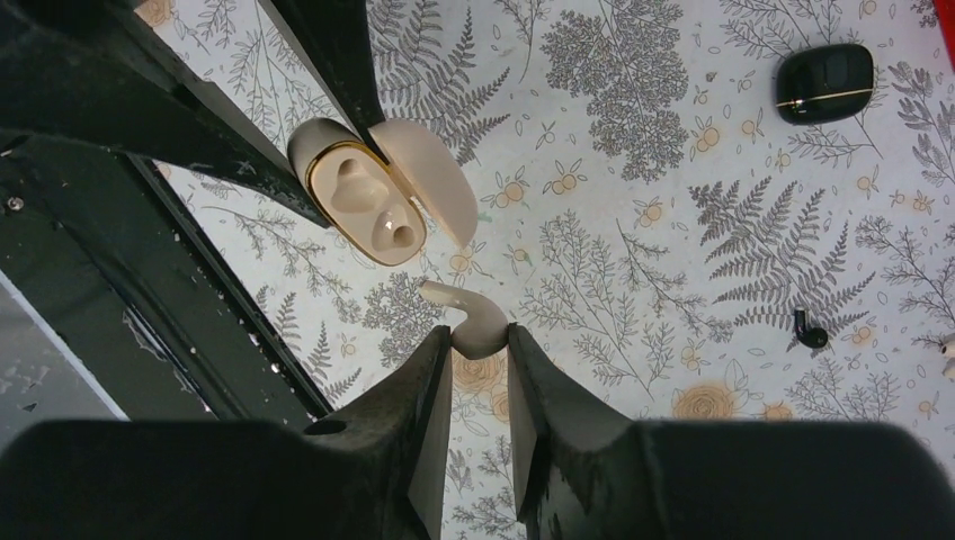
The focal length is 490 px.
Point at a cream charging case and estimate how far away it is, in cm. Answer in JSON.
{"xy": [363, 190], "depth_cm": 14.6}
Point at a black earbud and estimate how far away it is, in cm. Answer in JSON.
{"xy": [813, 338], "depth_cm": 33.3}
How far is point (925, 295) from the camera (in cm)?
33.6
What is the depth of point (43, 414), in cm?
36.4
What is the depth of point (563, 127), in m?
0.32
